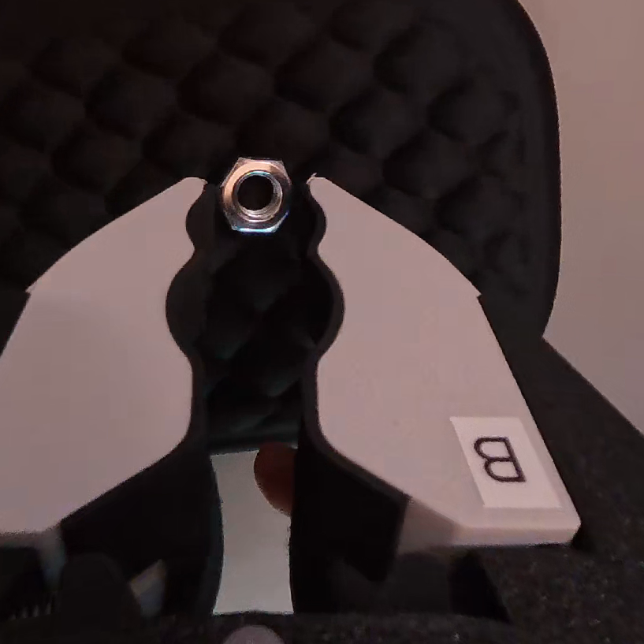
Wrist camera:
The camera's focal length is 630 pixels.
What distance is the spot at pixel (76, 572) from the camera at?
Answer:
0.061 m
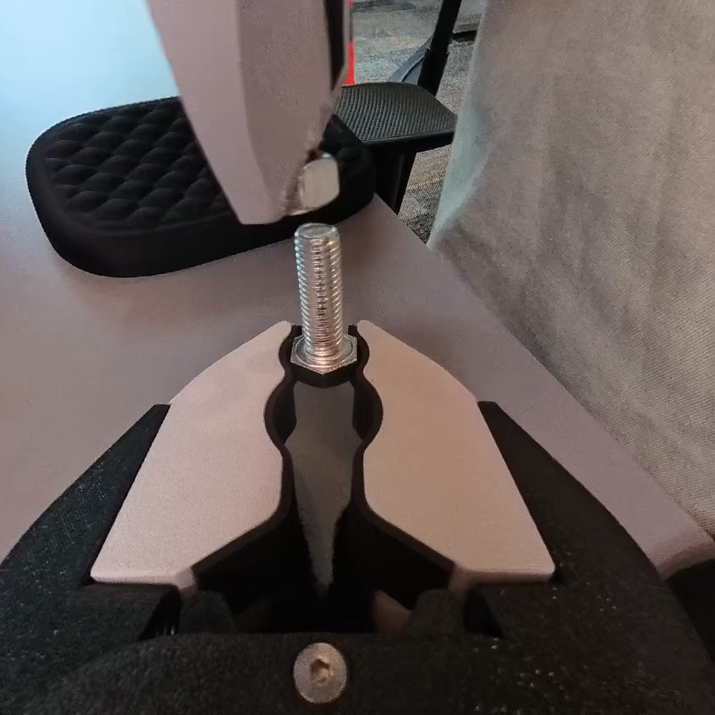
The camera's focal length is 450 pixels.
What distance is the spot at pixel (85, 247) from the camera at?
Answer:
0.196 m
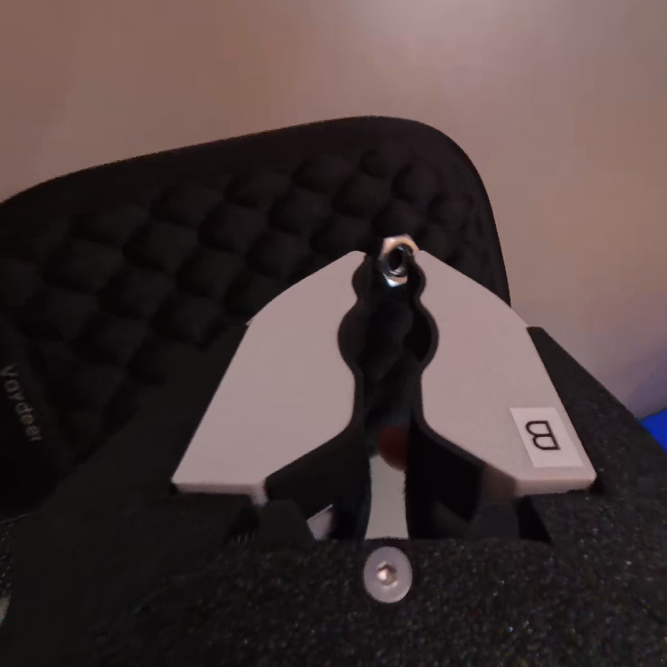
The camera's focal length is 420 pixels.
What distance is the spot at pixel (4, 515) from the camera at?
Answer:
0.205 m
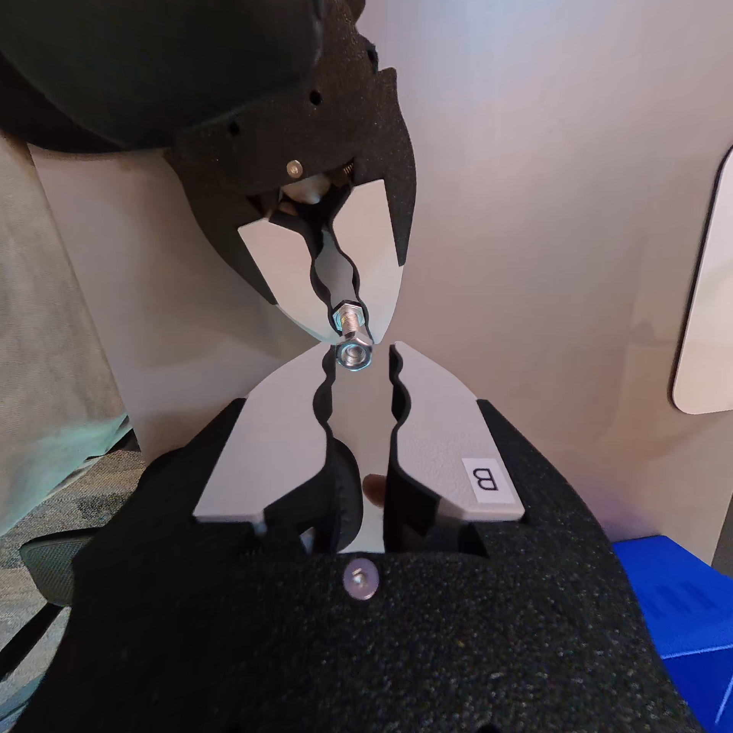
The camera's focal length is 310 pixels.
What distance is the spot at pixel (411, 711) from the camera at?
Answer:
0.038 m
